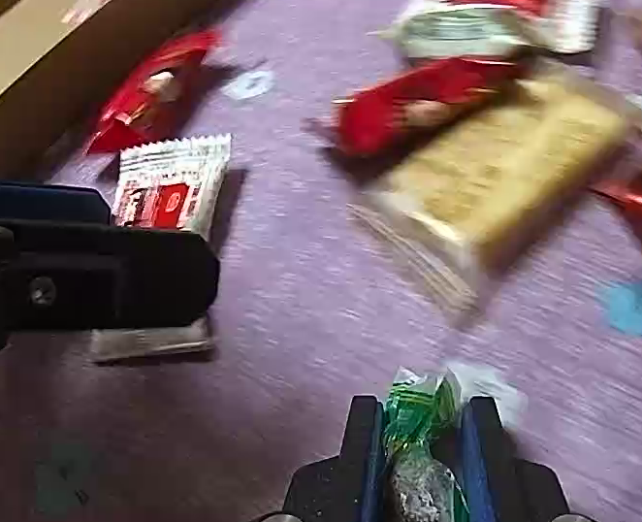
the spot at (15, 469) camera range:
14.7 centimetres.
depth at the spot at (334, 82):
20.6 centimetres.
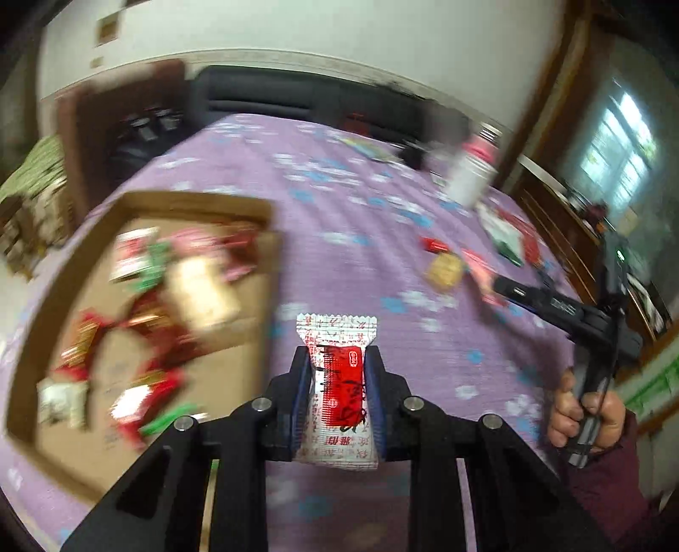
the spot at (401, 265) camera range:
30.7 centimetres.
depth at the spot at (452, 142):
132.9 centimetres.
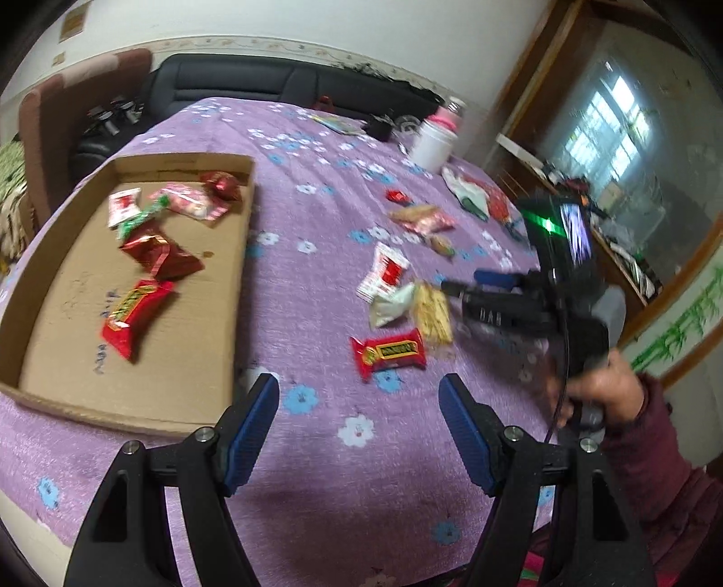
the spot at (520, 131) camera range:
118.4 centimetres.
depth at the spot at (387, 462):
16.6 centimetres.
